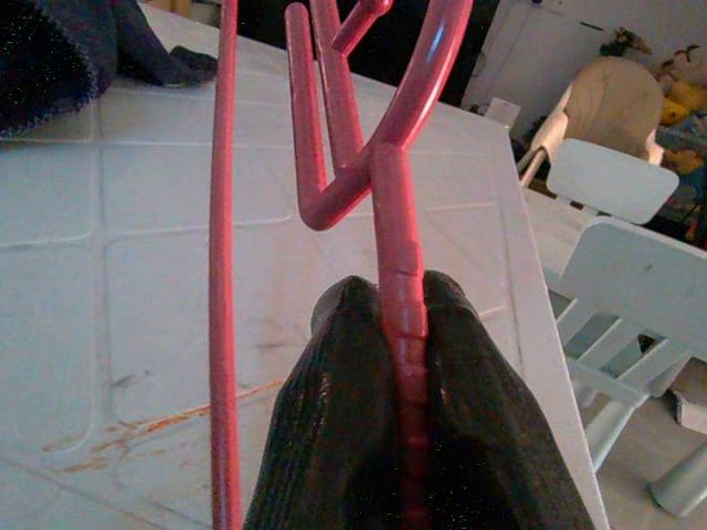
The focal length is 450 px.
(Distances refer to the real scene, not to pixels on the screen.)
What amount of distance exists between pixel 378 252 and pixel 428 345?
1.8cm

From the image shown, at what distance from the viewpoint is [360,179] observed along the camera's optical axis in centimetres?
8.5

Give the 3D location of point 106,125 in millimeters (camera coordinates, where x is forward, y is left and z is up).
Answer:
(304, 169, 90)

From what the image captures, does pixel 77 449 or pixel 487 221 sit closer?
pixel 77 449

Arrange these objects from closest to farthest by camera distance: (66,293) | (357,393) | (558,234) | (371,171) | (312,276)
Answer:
(357,393) → (371,171) → (66,293) → (312,276) → (558,234)

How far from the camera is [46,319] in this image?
16.0 cm

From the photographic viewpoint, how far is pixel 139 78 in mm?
397

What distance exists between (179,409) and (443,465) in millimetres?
107

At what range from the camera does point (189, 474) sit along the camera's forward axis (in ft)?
0.41

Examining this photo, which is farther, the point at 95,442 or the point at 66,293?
the point at 66,293

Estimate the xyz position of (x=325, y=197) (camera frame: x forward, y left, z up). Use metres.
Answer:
(0.095, 0.006, 0.013)

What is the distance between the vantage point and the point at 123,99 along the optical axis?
349mm

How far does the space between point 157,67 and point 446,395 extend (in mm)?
416

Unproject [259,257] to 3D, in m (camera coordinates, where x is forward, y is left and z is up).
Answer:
(0.228, 0.049, 0.000)

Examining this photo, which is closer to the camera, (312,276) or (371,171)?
(371,171)

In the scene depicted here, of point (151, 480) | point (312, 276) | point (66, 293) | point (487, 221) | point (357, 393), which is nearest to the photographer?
point (357, 393)

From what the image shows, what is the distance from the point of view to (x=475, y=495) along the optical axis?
58 mm

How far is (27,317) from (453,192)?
1.033 feet

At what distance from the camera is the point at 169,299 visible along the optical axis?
0.608ft

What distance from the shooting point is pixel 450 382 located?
2.49 inches

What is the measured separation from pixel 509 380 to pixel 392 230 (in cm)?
3.0

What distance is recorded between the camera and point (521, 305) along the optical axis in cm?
26.3

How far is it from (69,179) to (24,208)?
0.04m
